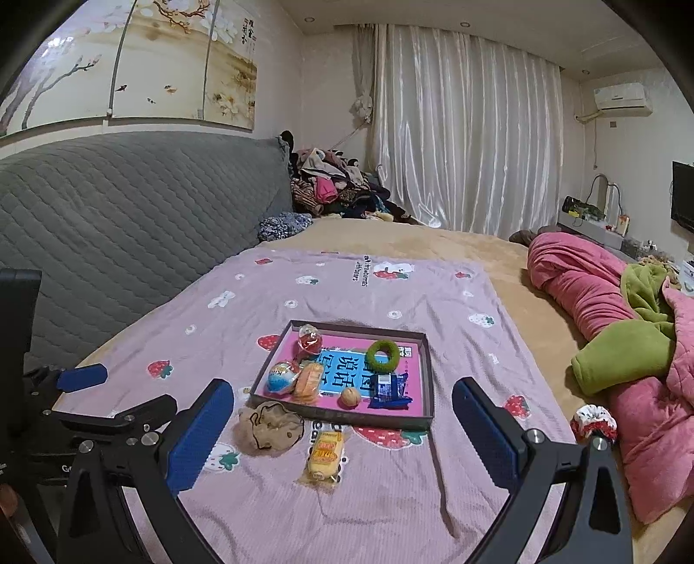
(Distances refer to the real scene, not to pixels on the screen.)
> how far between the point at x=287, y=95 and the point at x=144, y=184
About 2.04 metres.
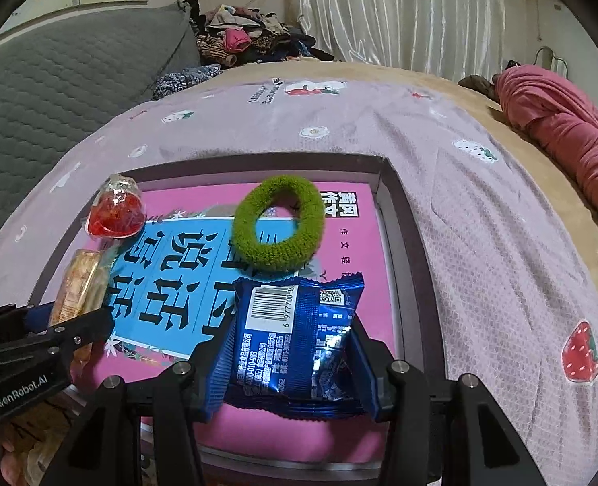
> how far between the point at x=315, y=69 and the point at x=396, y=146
About 0.78 metres.
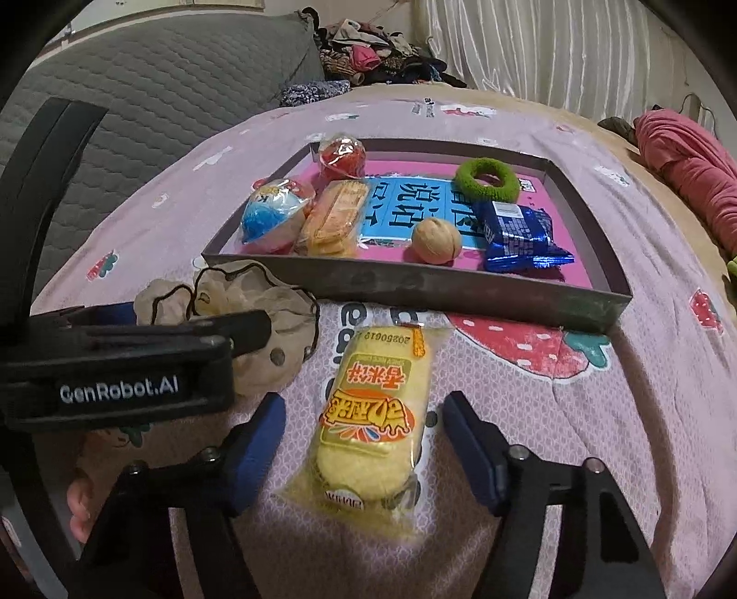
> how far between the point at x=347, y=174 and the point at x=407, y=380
About 0.22 metres.
